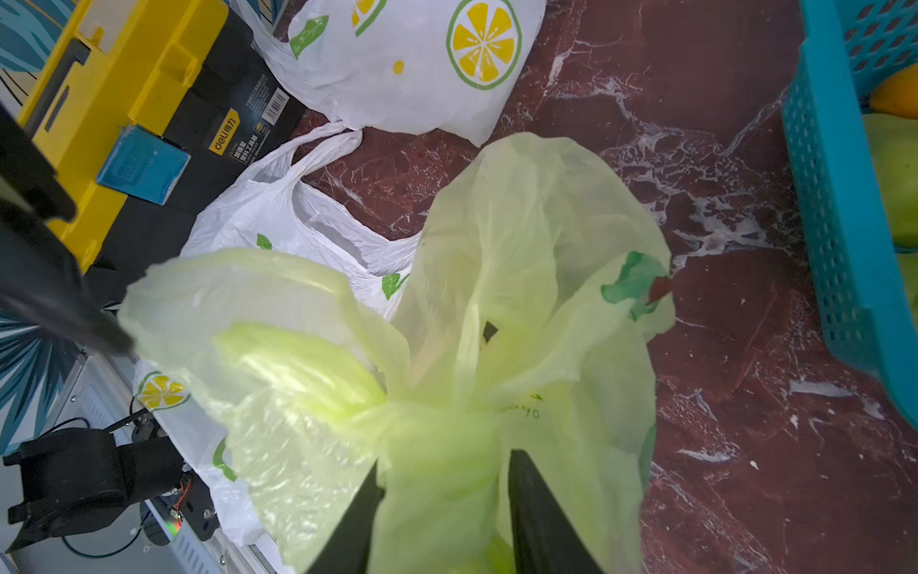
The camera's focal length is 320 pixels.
Query: Which direction and how far sideways to align the fingertips with the teal basket at column 827, row 150? Use a full sentence.
Result: Compared with the fingertips, the teal basket at column 827, row 150 sits off to the side by 19.3 centimeters to the right.
Query: Would a 20 centimeters advance of the TCP along its approach vector fall short of the teal basket at column 827, row 150? Return a boolean.
Result: false
Query: How much should the hand move up or down, in its own frame, to line up with the teal basket at column 827, row 150? Use a full sentence.
Result: From the hand camera's perspective, the teal basket at column 827, row 150 is offset from the gripper centerline by 7.1 centimeters up.
